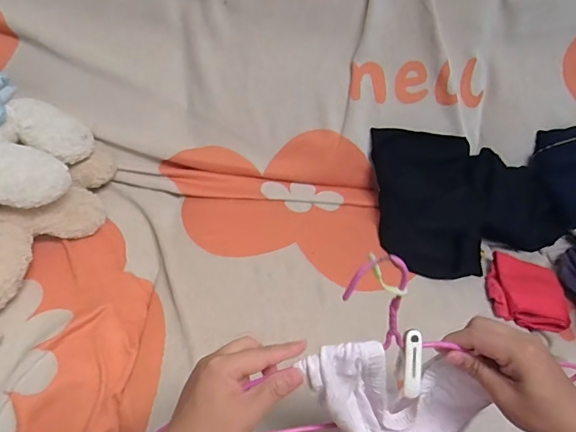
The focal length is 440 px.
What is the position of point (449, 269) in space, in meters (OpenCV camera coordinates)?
(0.293, 0.098, 0.811)

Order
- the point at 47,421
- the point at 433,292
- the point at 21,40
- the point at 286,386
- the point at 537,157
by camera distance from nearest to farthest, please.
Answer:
the point at 286,386
the point at 47,421
the point at 433,292
the point at 21,40
the point at 537,157

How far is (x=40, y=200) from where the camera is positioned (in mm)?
696

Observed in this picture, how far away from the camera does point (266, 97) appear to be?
917 mm

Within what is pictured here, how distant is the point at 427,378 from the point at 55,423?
50.4 cm

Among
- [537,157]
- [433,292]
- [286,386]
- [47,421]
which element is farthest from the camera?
[537,157]

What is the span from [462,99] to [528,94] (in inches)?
5.75

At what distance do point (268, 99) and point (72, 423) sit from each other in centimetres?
66.1

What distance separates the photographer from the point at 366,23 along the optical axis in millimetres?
917

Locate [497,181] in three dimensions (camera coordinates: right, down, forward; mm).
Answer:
(427, -71, 907)

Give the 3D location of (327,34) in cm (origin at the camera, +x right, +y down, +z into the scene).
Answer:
(8.2, -37.9, 92.1)

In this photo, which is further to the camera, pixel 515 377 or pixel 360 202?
pixel 360 202

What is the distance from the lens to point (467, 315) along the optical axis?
2.484 feet

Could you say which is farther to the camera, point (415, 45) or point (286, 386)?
point (415, 45)

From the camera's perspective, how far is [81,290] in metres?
0.72

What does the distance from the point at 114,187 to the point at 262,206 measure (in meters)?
0.30

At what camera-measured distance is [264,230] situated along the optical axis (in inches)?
35.17

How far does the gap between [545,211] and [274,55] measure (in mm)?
638

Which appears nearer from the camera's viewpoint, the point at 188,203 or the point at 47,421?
the point at 47,421

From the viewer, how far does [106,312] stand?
27.19 inches

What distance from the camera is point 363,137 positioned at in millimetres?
940

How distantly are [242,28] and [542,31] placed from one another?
0.64 metres

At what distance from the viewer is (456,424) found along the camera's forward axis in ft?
1.53
